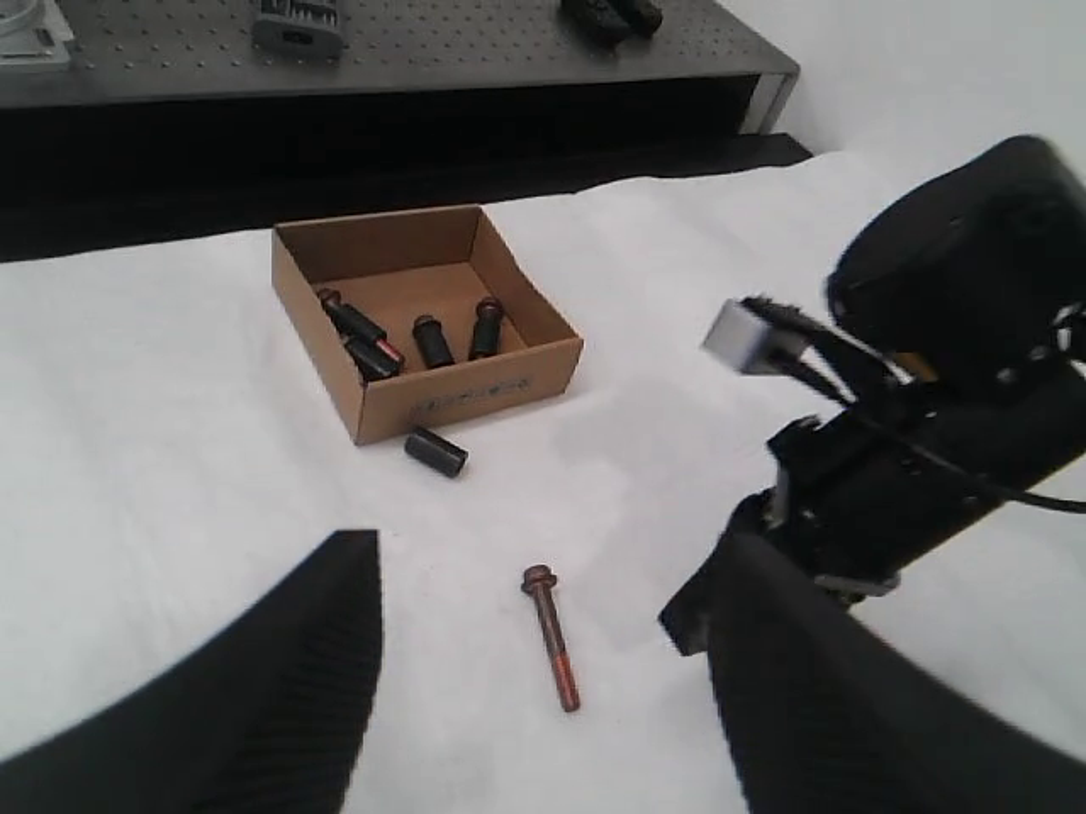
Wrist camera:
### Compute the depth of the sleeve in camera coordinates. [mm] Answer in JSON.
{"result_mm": 481}

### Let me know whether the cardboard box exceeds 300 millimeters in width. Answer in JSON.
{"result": false}

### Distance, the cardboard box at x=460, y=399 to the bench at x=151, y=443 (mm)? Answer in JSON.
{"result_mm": 169}

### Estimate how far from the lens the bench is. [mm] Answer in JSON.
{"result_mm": 453}

